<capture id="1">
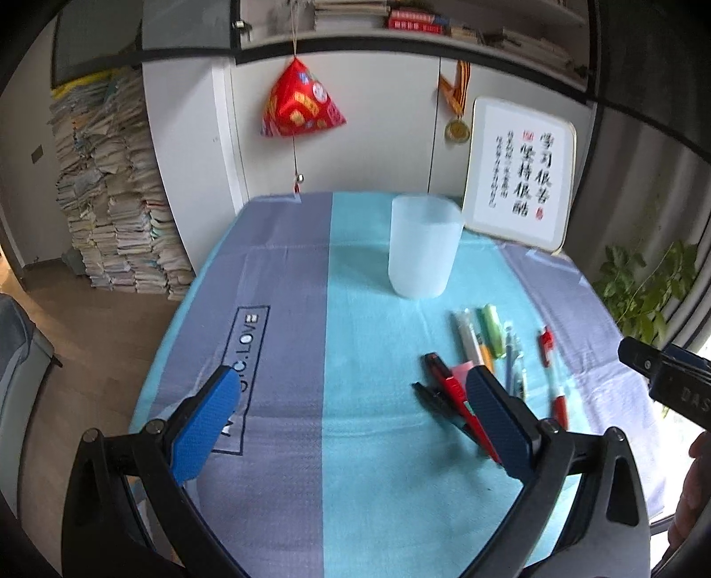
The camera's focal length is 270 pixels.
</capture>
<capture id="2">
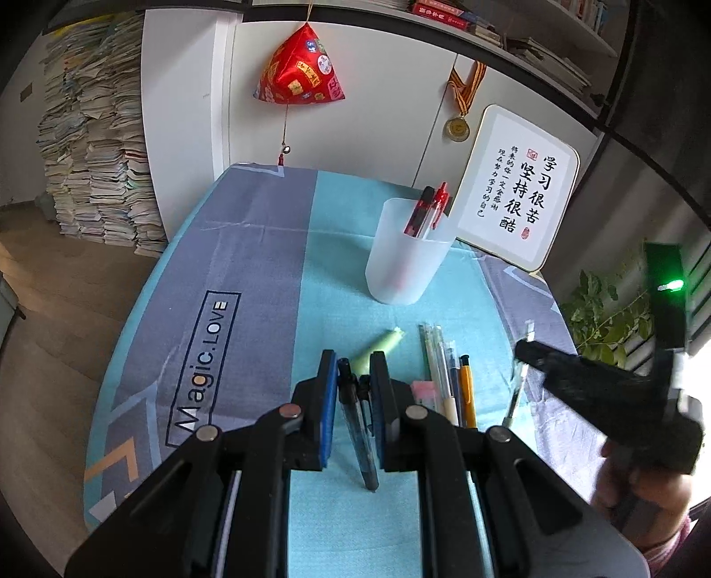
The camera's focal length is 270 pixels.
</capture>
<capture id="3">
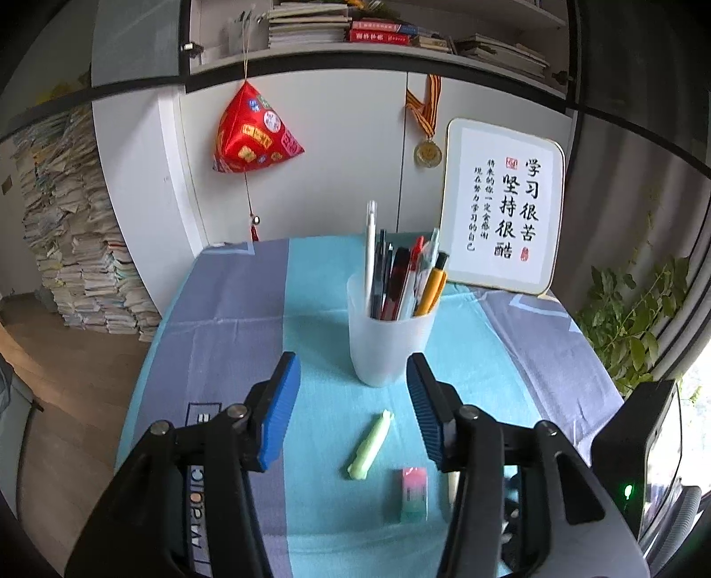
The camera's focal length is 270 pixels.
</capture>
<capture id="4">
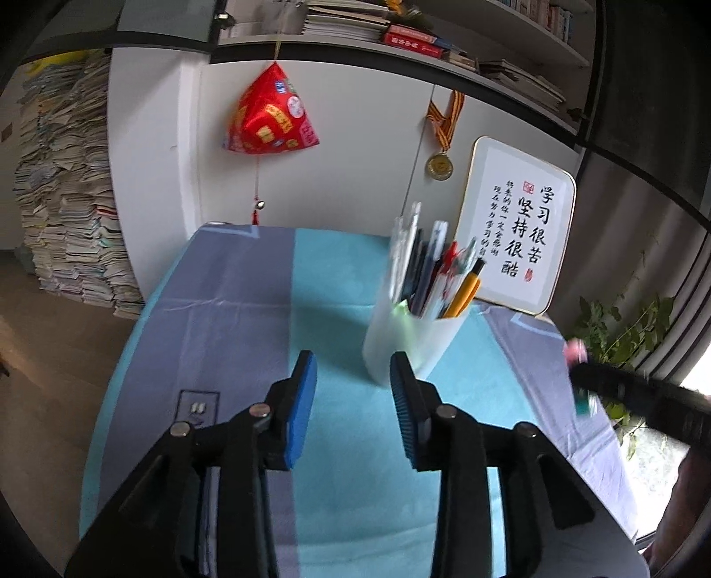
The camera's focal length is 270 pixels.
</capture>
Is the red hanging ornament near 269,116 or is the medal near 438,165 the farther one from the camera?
the medal

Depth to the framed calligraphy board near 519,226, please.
34.1 centimeters

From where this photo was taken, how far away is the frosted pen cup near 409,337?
19.5 centimeters

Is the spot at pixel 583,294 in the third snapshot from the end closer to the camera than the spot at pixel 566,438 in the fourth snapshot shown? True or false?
false

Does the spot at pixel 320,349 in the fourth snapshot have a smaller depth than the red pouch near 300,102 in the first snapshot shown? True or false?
true

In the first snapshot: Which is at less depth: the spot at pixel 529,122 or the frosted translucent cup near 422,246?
the frosted translucent cup near 422,246

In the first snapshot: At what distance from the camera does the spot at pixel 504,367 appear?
22.6 centimeters

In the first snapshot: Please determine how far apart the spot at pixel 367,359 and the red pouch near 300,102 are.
49.0 centimeters

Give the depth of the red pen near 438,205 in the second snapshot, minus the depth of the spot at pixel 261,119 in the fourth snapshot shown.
-10.1 centimeters

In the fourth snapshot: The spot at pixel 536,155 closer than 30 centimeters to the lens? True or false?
false

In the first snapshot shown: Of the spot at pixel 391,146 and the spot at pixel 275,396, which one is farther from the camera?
the spot at pixel 391,146

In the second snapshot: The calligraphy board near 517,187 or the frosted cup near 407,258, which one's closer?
the frosted cup

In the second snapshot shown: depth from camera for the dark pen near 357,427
12.1 centimeters

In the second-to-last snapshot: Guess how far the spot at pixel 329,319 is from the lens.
31.7 centimeters

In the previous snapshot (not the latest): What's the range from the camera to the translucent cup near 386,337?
20.0 centimeters

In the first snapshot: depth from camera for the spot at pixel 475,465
16.2 centimeters

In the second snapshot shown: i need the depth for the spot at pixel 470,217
39.0 centimeters

